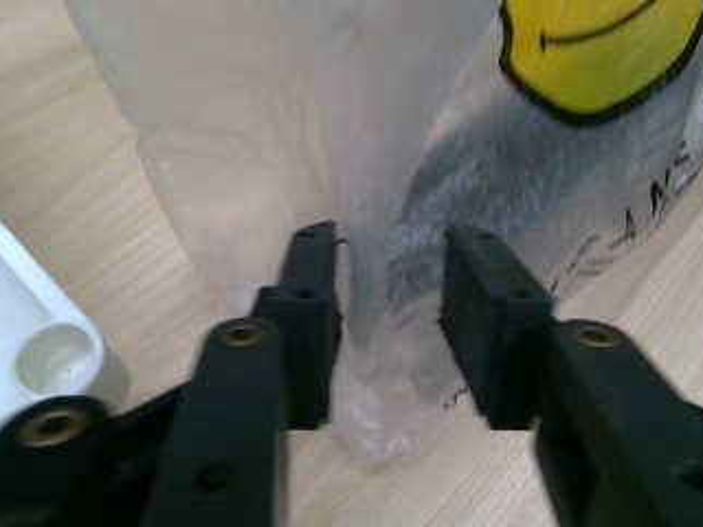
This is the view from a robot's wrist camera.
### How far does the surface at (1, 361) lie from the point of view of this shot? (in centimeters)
17.8 cm

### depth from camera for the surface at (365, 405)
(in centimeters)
18.1 cm

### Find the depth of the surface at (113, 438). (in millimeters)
61 mm

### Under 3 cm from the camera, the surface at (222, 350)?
no

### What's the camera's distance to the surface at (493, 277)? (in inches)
3.4 in

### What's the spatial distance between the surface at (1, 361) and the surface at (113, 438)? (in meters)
0.154 m

